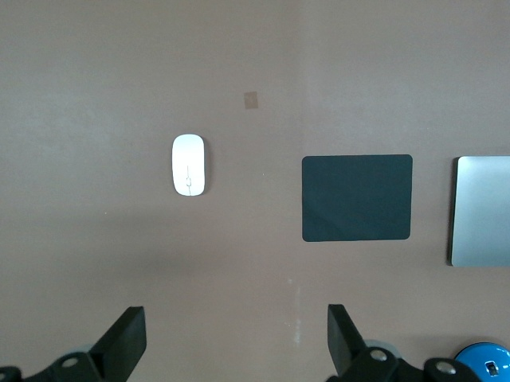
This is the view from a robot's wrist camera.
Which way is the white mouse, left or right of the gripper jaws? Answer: left
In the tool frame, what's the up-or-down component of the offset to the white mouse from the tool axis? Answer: 3.0 inches up
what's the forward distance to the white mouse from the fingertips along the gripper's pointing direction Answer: 16.1 inches
